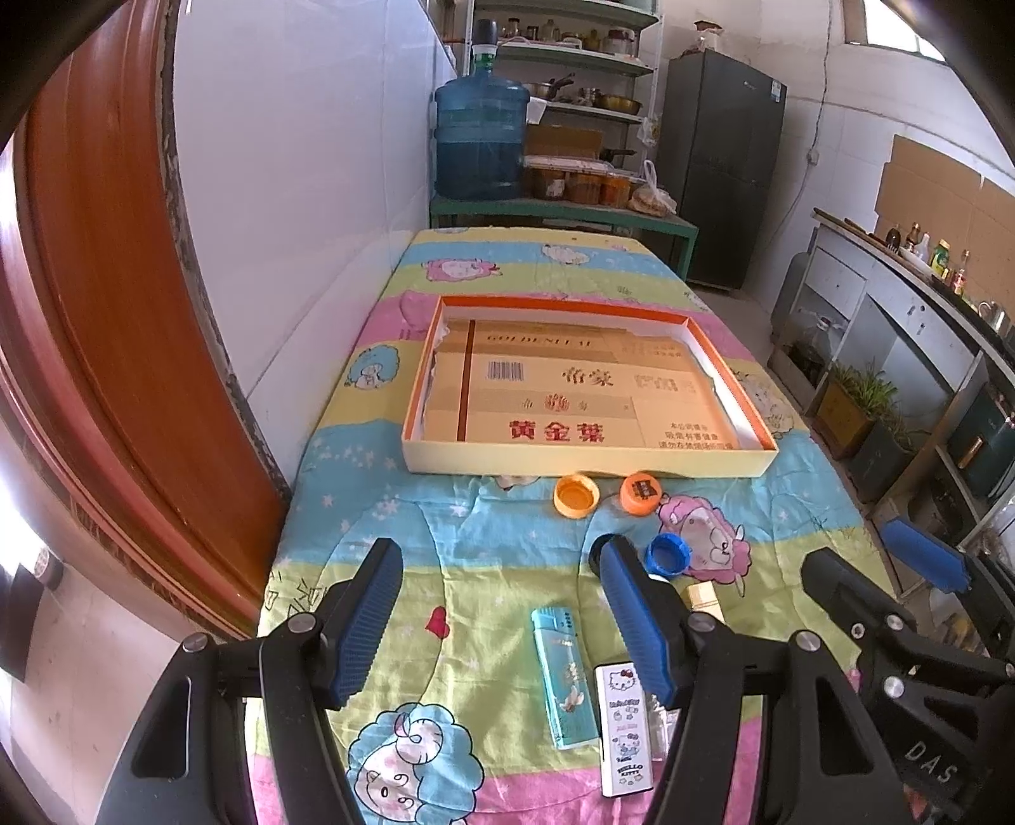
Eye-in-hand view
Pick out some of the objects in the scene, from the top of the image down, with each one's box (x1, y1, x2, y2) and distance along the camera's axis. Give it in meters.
- blue water jug: [435, 20, 530, 201], 0.822 m
- shallow cardboard box: [402, 296, 778, 478], 0.293 m
- orange bottle cap: [619, 472, 662, 517], 0.259 m
- orange bottle cap: [553, 474, 600, 519], 0.268 m
- blue bottle cap: [644, 532, 691, 580], 0.235 m
- small wooden block: [686, 582, 725, 623], 0.200 m
- light blue plastic case: [531, 607, 599, 749], 0.165 m
- white Hello Kitty case: [594, 663, 654, 797], 0.145 m

